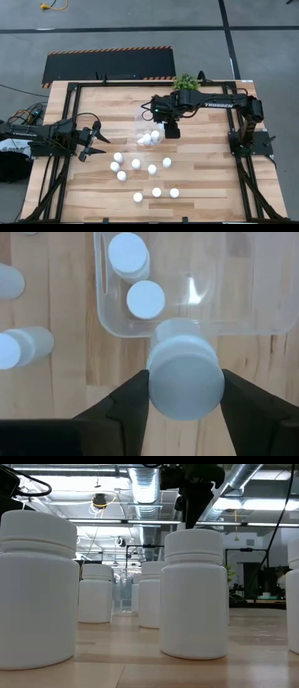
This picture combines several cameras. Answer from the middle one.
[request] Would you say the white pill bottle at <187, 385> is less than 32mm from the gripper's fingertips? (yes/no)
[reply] Yes.
